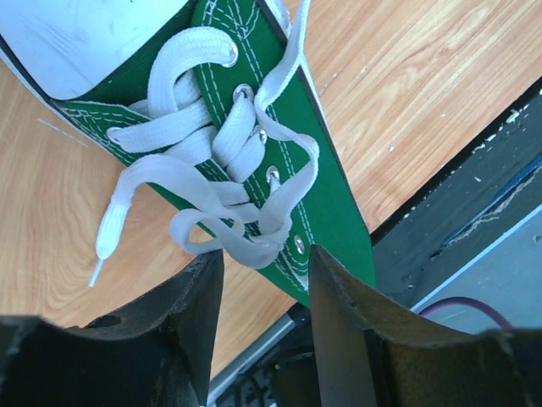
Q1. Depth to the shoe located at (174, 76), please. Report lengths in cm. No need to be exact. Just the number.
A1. 12

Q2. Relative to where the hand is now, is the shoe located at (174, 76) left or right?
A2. left

